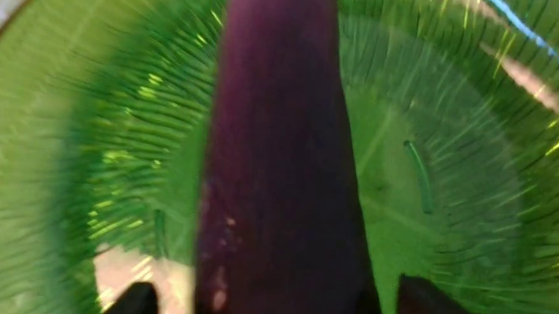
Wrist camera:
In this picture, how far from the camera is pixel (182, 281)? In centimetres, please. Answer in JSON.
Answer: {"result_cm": 20}
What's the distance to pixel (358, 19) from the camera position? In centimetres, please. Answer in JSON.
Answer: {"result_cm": 22}
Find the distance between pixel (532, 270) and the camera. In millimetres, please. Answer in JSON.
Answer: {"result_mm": 190}
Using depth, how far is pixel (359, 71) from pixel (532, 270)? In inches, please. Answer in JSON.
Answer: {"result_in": 4}
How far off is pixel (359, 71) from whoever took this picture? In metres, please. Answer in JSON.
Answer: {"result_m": 0.21}
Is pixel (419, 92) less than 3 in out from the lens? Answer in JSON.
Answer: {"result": false}
